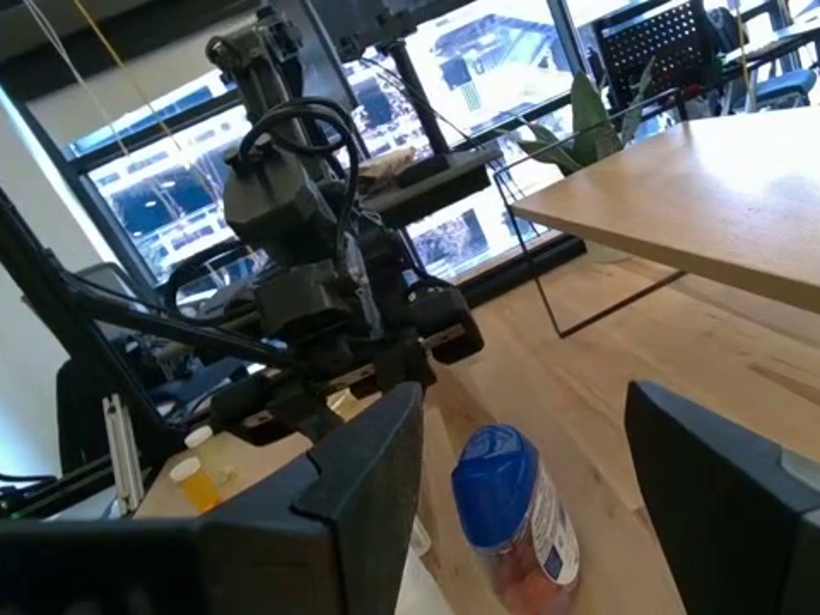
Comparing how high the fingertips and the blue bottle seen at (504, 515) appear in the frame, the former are higher.
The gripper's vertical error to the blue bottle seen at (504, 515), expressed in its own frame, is 124 mm down.
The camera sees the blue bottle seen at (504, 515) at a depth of 256 mm.
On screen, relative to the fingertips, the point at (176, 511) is lower.
